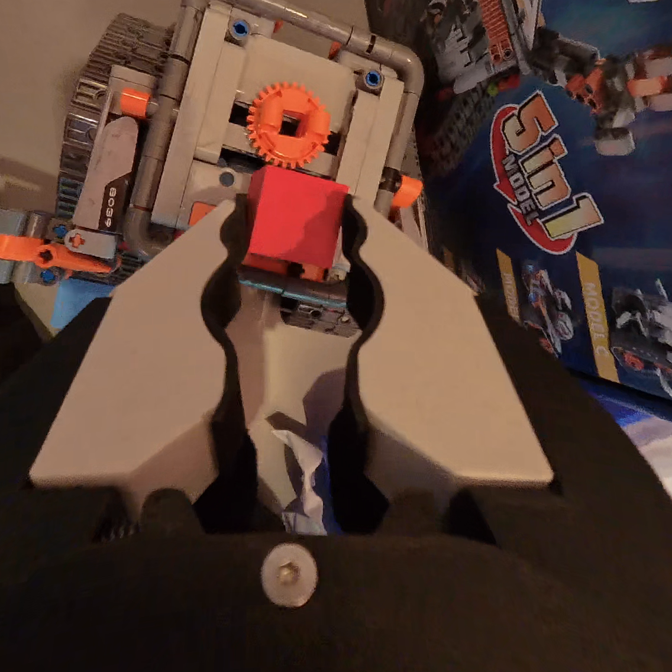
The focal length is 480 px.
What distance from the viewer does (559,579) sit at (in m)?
0.061

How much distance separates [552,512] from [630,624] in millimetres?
12

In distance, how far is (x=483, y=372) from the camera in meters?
0.083

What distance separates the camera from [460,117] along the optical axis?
0.688 feet

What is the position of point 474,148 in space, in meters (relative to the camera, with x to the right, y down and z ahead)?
(0.061, -0.086, 0.208)

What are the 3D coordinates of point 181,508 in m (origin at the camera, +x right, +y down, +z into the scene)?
(-0.019, 0.020, 0.062)

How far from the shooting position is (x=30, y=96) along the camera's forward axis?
21.2cm

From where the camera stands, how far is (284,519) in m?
0.305

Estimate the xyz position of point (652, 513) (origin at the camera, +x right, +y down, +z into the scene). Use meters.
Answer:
(0.039, 0.020, 0.068)

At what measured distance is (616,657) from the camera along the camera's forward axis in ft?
0.175

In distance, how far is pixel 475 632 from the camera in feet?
0.175

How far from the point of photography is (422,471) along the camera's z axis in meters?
0.072

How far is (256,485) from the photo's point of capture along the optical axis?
0.287 meters
